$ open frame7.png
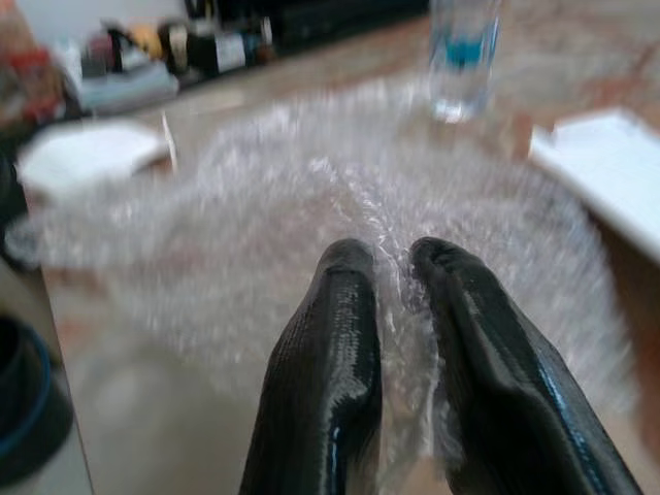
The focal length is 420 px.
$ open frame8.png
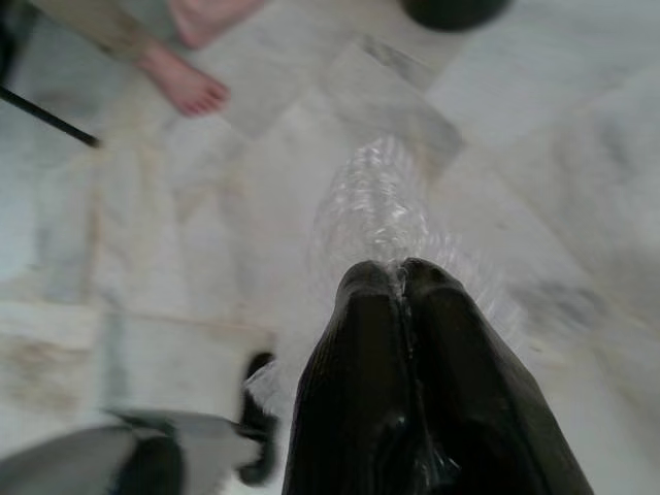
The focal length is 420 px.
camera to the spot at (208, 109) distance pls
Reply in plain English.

The range from the camera to the spot at (208, 109) is 89.9 centimetres.

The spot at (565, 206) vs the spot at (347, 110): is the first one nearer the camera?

yes

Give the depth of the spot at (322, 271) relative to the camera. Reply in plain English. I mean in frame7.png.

The range from the camera to the spot at (322, 271) is 7.8 centimetres.

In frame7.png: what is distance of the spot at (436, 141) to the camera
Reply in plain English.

The spot at (436, 141) is at a depth of 32.4 centimetres.

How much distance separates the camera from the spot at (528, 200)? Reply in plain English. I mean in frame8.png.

The camera sees the spot at (528, 200) at a depth of 71.1 centimetres.

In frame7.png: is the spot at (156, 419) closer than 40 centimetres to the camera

yes

